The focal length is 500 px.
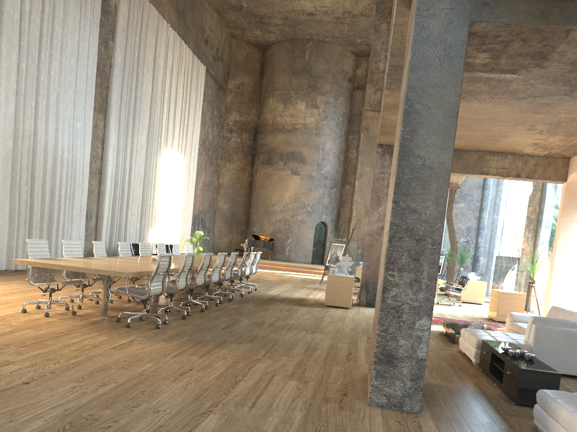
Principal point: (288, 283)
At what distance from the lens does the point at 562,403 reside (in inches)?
146

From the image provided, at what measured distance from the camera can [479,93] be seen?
24.3 ft

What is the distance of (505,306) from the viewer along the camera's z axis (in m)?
11.4

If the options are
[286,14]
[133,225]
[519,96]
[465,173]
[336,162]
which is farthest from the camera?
[336,162]

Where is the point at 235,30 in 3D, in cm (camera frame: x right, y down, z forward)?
(-265, -1259, 2468)

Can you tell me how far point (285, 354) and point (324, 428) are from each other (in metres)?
2.34

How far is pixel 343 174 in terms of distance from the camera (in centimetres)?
2675

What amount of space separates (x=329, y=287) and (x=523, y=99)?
17.4ft

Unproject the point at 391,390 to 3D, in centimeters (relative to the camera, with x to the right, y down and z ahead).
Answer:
(89, 93, 428)

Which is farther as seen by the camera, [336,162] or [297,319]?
[336,162]

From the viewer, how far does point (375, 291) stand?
1185 cm

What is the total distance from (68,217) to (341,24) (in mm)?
16310

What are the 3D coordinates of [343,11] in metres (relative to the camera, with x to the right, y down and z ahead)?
(2.39, -11.82, 21.53)

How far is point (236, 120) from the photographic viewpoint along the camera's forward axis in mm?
26198

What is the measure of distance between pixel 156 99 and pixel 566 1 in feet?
51.7

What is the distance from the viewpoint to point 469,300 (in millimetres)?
15815

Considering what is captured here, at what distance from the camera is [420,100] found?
409 centimetres

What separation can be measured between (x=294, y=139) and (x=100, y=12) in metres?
12.9

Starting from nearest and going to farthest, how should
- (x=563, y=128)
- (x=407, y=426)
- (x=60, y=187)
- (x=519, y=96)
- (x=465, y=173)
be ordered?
(x=407, y=426), (x=519, y=96), (x=563, y=128), (x=465, y=173), (x=60, y=187)

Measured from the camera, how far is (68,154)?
41.9 ft

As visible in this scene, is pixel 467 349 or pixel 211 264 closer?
pixel 467 349

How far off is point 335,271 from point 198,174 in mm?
8300

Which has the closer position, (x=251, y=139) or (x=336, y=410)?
(x=336, y=410)
